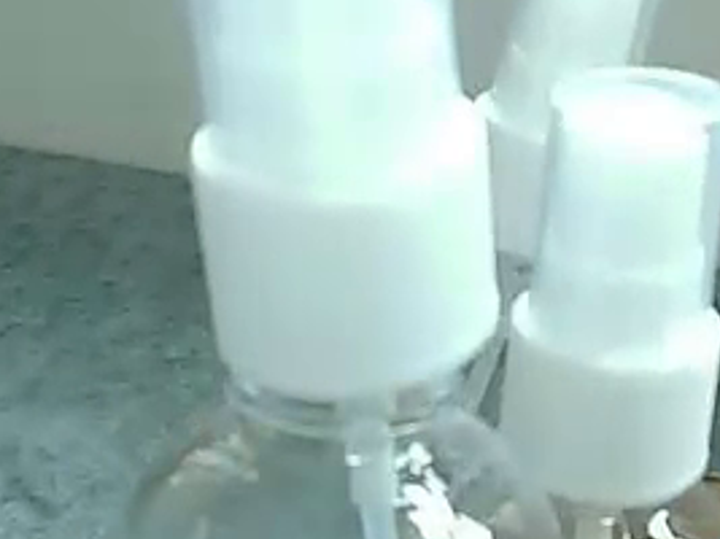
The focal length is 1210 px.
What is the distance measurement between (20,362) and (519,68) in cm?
24.4

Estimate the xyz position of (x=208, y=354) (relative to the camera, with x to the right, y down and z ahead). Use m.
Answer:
(-0.045, 0.025, 0.362)

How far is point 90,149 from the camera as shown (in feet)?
1.692

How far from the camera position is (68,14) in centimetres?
49.2

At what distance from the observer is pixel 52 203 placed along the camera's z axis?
473 mm

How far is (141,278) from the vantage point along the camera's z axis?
1.343 feet

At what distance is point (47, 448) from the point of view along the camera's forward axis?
0.323m

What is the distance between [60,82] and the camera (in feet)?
1.671

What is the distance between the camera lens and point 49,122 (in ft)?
1.712

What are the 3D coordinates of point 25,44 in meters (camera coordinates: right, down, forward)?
(-0.136, -0.091, 0.510)

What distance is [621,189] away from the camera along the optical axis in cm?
10.9

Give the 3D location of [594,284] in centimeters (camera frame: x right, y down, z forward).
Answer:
(2.2, 0.1, 11.3)

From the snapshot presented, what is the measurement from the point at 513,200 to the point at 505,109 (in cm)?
1.2

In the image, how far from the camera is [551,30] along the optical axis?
15.8cm
